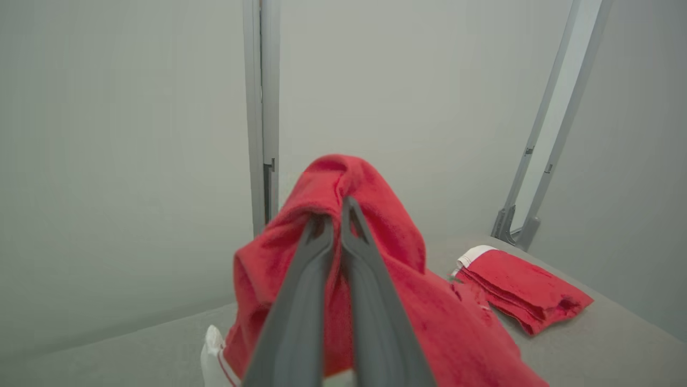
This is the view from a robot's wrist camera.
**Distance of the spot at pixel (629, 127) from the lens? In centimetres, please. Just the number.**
79.3

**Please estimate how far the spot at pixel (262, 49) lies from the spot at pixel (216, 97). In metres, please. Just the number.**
0.136

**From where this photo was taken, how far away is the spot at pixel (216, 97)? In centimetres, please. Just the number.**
51.4

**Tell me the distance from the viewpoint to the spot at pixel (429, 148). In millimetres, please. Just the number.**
840

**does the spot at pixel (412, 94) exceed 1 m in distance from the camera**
no

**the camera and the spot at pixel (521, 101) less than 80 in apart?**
yes

